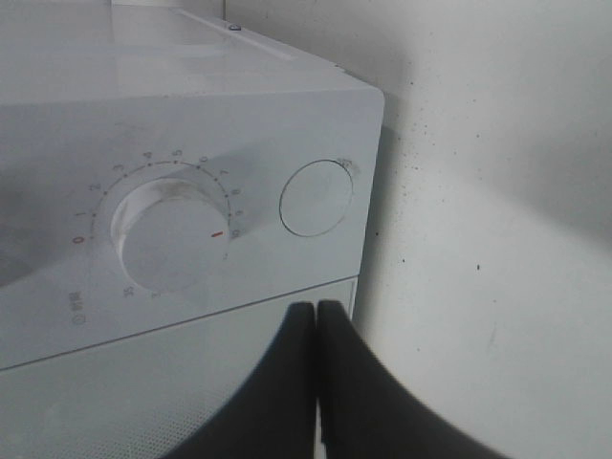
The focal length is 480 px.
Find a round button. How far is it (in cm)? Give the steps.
Location: (316, 198)
Endpoints: (285, 226), (347, 171)
Size in the image = √((347 - 285)² + (226 - 171)²) = 83 px
Actual size ≈ 3.5 cm
Depth = focal length × actual size / size in the image = 480 × 3.5 / 83 = 20.2 cm
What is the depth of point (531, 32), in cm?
15.7
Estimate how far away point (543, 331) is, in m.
0.16
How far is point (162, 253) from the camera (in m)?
0.16
